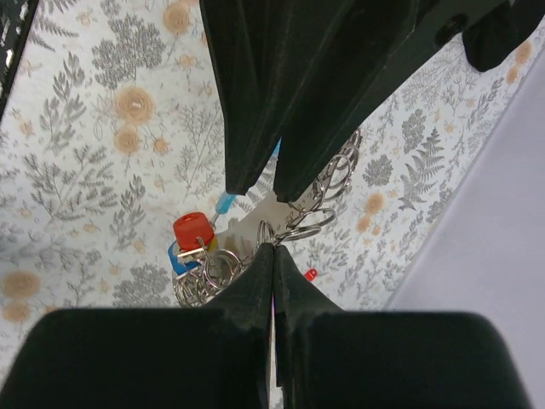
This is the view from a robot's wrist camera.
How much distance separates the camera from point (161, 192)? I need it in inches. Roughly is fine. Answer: 17 in, roughly.
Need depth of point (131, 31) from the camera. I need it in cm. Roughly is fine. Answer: Approximately 35 cm.
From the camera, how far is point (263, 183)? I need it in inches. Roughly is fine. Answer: 19 in from the camera.
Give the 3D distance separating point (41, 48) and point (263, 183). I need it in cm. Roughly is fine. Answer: Looks like 29 cm.
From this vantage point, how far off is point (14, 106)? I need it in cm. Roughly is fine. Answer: 34 cm or so.
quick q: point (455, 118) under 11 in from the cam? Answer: No.
